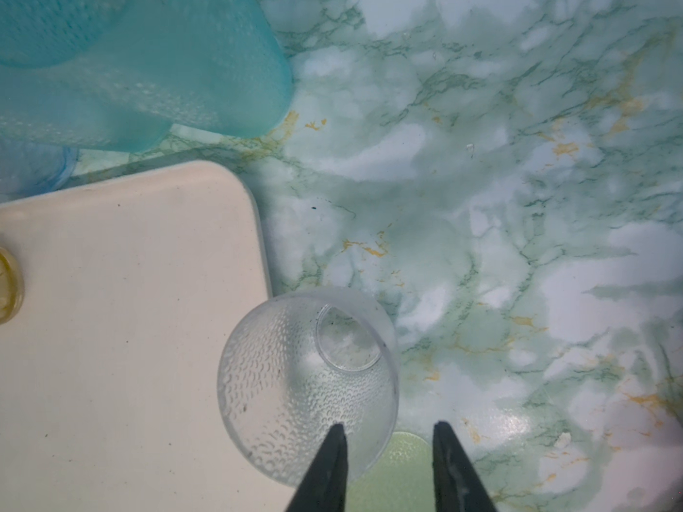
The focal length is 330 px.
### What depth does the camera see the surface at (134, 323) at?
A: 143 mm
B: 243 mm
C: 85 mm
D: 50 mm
B: 243 mm

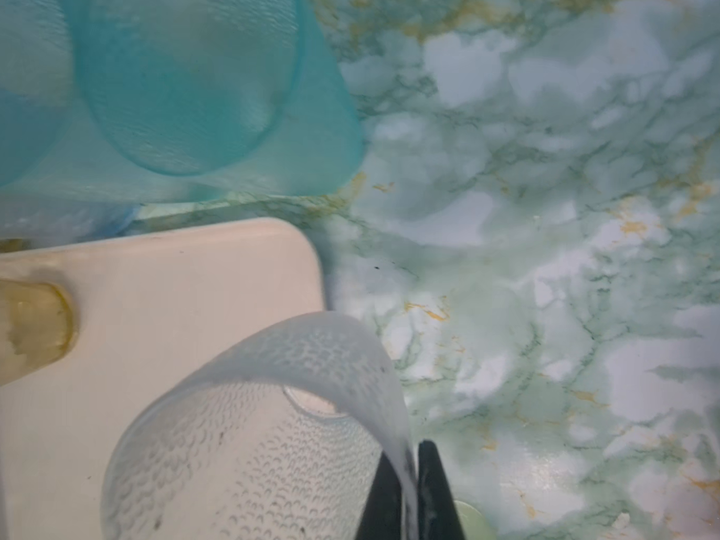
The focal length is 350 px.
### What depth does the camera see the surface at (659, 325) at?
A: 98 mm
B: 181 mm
B: 181 mm

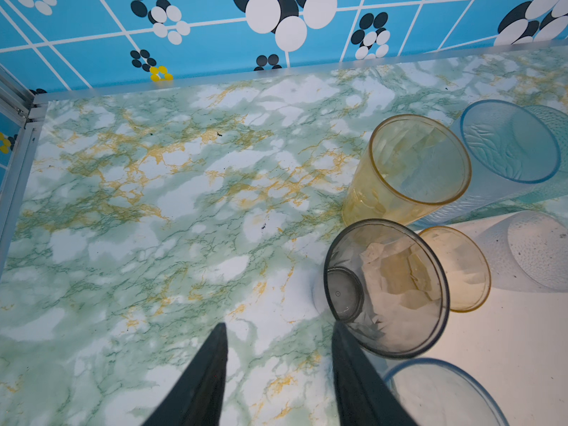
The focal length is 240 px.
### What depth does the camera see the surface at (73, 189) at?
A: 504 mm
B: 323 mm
B: 323 mm

